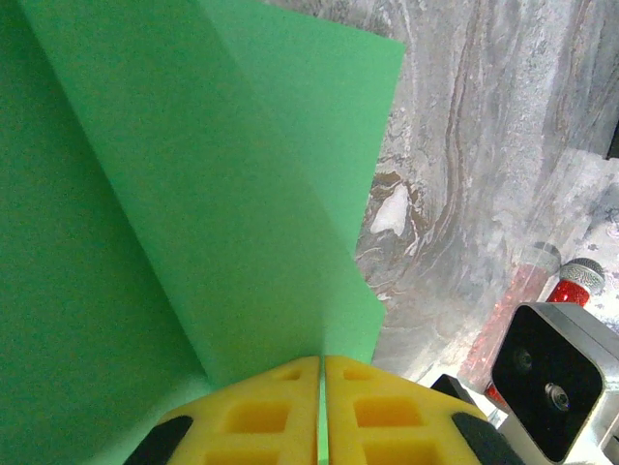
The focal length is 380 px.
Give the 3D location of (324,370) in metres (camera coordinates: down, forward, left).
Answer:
(0.030, 0.084, -0.002)

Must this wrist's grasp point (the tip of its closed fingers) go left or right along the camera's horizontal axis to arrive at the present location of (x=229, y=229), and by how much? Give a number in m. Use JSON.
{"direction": "left", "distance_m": 0.017}

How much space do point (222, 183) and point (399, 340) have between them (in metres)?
0.139

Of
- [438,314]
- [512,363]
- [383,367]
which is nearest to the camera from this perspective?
[512,363]

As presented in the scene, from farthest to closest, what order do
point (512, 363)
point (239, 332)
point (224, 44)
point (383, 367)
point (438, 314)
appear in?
point (438, 314), point (383, 367), point (512, 363), point (239, 332), point (224, 44)

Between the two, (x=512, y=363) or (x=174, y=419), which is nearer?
(x=174, y=419)

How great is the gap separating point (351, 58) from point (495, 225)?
16.9cm

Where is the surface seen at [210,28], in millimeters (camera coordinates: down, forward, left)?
(-32, 59, 16)

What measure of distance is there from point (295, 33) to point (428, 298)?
14.7 cm

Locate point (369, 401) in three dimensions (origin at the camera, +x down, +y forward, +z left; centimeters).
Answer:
(3.1, 7.0, -1.0)

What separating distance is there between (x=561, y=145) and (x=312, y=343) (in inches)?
9.72

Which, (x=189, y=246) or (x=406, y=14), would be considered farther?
(x=406, y=14)

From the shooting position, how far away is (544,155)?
234 millimetres

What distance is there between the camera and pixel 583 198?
42.1 cm

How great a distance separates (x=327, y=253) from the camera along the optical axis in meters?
0.096

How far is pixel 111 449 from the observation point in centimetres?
7.6

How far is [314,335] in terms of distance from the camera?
3.86 inches

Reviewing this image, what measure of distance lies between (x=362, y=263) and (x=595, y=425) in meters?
0.087

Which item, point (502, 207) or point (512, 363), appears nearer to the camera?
point (512, 363)

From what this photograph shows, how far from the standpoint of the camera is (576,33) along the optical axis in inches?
7.39

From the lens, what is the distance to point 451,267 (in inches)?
7.51

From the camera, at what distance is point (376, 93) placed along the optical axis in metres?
0.093

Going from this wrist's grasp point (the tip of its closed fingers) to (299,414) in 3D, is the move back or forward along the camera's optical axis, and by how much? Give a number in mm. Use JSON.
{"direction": "back", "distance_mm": 29}

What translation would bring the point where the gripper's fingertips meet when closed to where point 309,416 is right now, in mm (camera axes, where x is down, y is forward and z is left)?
(-4, -29, 2)

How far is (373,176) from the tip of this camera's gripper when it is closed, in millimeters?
56

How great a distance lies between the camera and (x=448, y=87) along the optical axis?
12.0 cm
